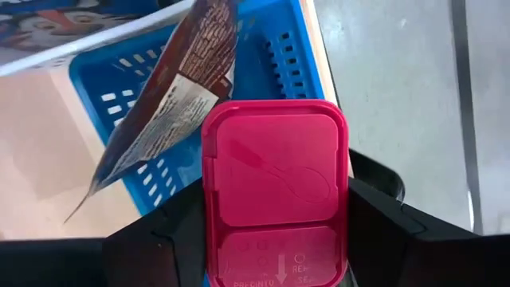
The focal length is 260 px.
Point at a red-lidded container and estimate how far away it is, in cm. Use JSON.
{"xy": [275, 140], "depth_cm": 8.0}
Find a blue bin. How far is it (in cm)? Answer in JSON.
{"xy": [276, 74], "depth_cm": 17.6}
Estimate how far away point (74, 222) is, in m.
0.184
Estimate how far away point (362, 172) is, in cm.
22.3
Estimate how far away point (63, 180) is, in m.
0.176
